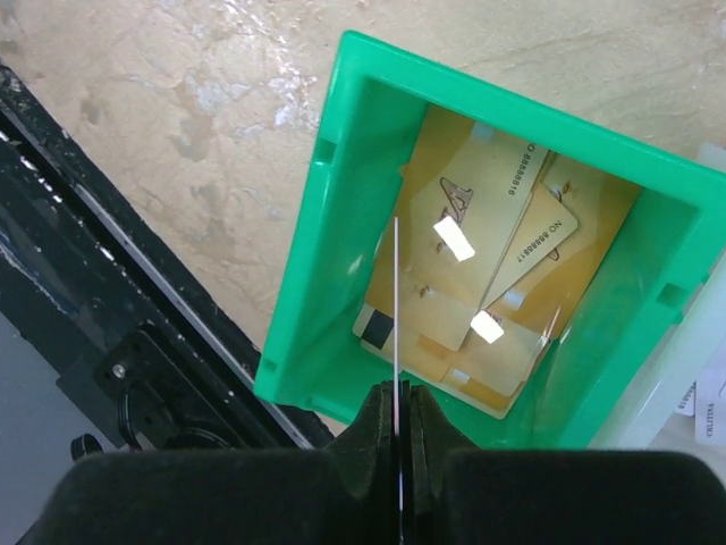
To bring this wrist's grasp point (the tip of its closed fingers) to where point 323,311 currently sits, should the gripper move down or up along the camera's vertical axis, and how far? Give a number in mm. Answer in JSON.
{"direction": "up", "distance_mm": 21}

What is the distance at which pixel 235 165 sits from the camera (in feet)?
0.871

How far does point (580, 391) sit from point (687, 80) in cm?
12.6

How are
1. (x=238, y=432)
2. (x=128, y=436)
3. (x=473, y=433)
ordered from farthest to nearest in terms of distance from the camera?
(x=128, y=436) > (x=238, y=432) > (x=473, y=433)

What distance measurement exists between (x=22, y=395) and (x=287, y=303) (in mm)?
326

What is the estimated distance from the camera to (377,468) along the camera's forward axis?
0.073 m

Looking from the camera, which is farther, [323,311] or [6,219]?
[6,219]

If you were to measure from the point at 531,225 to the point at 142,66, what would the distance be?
213mm

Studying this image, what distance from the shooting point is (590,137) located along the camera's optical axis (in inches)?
5.00

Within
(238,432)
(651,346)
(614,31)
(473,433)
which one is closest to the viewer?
(651,346)

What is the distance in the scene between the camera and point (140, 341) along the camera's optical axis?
321 millimetres

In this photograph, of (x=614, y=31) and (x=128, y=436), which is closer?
(x=614, y=31)

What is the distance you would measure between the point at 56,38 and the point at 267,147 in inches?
5.21

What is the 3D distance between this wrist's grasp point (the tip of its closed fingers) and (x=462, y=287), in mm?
100

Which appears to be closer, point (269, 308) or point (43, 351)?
point (269, 308)

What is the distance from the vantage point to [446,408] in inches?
9.93

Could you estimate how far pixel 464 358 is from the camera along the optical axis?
9.75 inches

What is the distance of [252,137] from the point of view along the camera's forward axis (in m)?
0.256

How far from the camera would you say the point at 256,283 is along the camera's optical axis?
0.289m

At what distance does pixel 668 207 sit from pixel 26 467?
507 mm

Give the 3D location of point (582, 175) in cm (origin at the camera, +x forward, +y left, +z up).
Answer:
(20.0, -9.3, 4.1)

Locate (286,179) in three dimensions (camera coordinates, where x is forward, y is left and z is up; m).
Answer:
(0.257, 0.039, 0.047)

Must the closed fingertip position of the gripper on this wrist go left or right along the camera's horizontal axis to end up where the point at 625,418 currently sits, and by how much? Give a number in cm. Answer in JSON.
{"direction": "right", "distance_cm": 7.4}

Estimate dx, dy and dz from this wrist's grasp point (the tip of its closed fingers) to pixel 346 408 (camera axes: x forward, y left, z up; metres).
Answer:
(0.080, 0.019, -0.024)

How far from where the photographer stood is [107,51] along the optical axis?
268mm

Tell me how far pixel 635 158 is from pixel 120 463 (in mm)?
134

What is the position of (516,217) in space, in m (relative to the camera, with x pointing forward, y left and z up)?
(0.213, -0.068, 0.024)
